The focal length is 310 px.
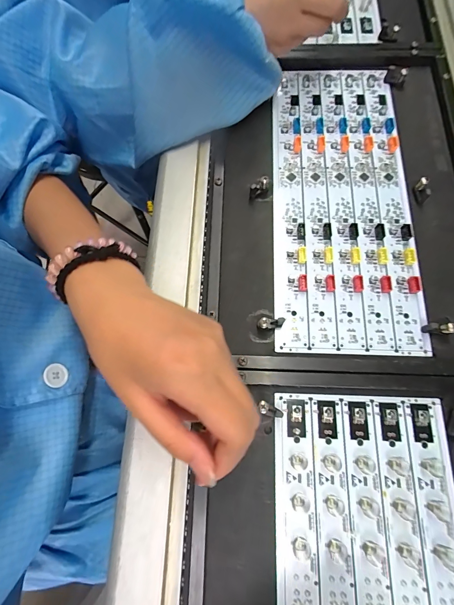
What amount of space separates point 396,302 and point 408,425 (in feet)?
0.307

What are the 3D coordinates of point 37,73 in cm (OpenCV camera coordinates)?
(-17.3, -21.0, 28.5)

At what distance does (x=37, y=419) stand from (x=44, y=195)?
0.188 m

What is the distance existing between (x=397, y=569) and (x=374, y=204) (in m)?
0.272

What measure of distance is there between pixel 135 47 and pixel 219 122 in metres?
0.089

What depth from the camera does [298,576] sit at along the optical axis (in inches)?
7.78

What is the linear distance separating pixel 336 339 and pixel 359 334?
0.060 feet

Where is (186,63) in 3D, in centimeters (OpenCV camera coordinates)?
(-3.4, -20.4, 26.6)

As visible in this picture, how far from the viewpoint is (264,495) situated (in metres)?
0.213

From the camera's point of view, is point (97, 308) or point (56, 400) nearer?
point (97, 308)

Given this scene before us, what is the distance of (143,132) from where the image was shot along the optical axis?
0.281 m

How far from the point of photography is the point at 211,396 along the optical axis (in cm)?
15.8

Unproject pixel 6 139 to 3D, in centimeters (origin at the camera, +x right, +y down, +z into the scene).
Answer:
(-17.7, -13.0, 24.8)

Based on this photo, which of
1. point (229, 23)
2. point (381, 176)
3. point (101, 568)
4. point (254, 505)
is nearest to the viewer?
point (254, 505)

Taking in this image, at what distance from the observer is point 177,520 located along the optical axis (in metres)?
0.207

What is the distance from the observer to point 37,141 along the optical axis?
268 mm

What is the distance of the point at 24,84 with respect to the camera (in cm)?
28.2

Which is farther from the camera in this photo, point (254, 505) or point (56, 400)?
point (56, 400)

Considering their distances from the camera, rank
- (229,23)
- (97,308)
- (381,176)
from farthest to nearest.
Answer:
(381,176)
(229,23)
(97,308)

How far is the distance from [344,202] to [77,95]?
0.253 meters

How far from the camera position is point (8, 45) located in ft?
0.870

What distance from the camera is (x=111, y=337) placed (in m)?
0.174

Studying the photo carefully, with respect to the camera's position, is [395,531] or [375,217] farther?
[375,217]
